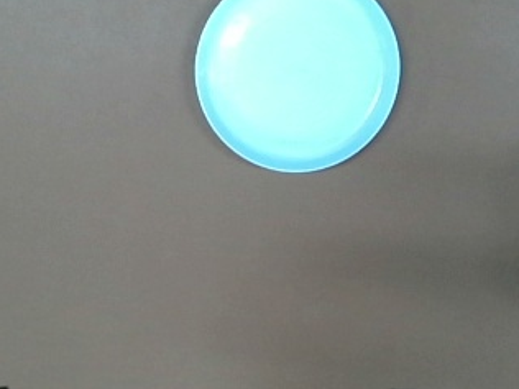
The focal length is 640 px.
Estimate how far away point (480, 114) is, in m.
0.59
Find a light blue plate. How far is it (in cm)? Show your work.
Position in the image: (296, 51)
Opposite edges: (196, 68), (399, 68)
Size in pixels = 399 - 196 = 203 px
Physical size ≈ 18.5 cm
Depth = focal length * physical size / size in pixels = 640 * 18.5 / 203 = 58.3 cm
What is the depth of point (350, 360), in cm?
64.0
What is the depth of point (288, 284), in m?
0.63
